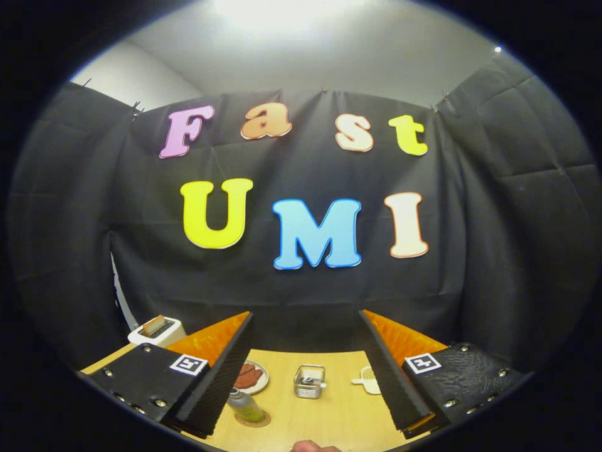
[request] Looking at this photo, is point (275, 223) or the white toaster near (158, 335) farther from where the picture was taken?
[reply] Point (275, 223).
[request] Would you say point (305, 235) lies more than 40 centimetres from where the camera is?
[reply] Yes.
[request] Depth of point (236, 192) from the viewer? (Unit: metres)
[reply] 0.776 metres.
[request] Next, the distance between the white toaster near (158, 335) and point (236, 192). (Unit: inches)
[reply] 26.0 inches.
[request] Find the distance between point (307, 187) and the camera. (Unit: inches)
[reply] 31.1 inches.
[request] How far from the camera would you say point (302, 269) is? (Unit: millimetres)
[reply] 757 millimetres.
